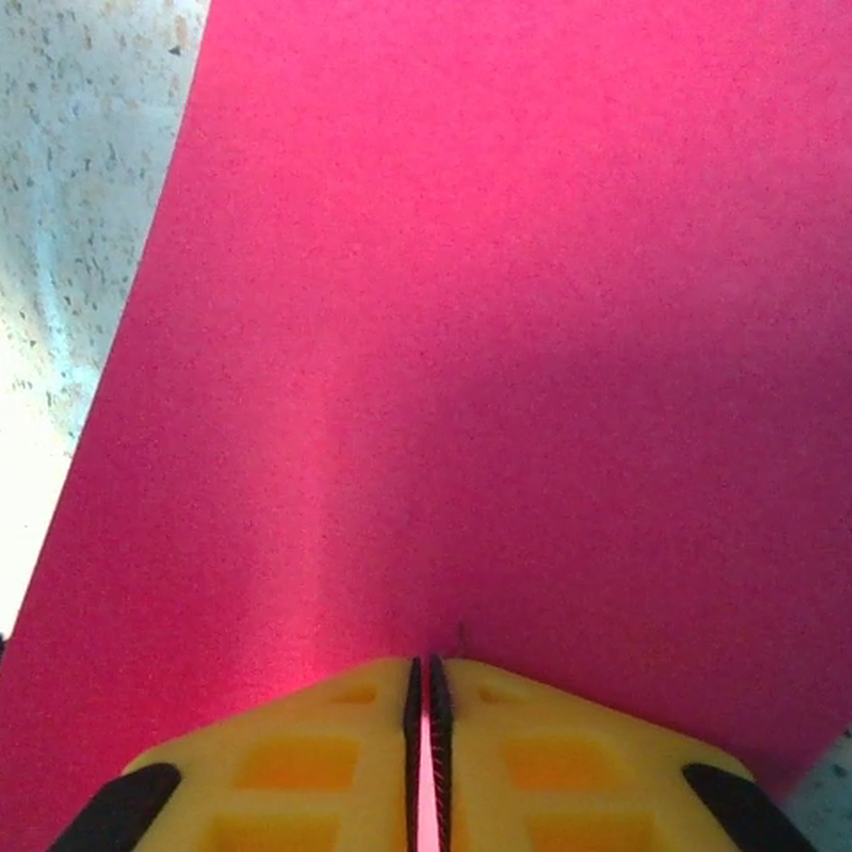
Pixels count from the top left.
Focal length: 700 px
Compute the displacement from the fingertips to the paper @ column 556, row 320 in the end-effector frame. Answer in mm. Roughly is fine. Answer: Right: 13 mm; up: 51 mm; forward: 0 mm.
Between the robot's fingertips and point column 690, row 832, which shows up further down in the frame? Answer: Point column 690, row 832.
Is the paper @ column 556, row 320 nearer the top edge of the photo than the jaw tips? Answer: Yes.
